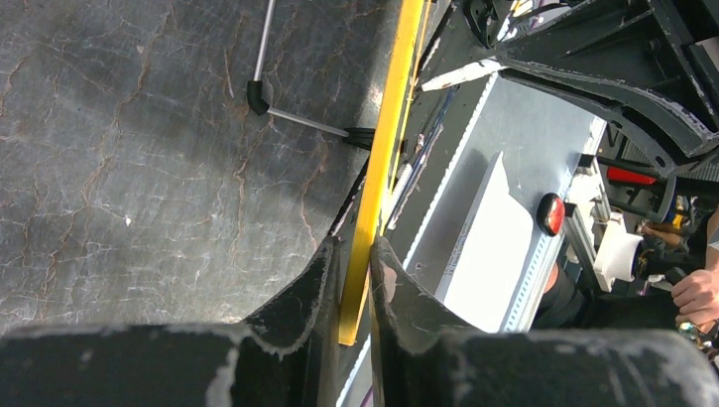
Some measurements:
Query: Depth of the surface at (x=465, y=50) from the viewer?
Result: It's about 19.5 inches away.
Query: Depth of the surface at (x=280, y=78) from the viewer?
Result: It's about 12.9 inches away.
Query: Depth of the surface at (x=663, y=262) from the viewer?
Result: It's about 36.8 inches away.
Query: Depth of the surface at (x=65, y=28) from the viewer?
Result: It's about 8.9 inches away.
Query: Depth of the surface at (x=135, y=183) from the viewer?
Result: It's about 10.6 inches away.
Query: Depth of the surface at (x=708, y=111) from the viewer?
Result: It's about 7.9 inches away.
Query: The surface at (x=540, y=200) — depth?
Result: About 28.9 inches.
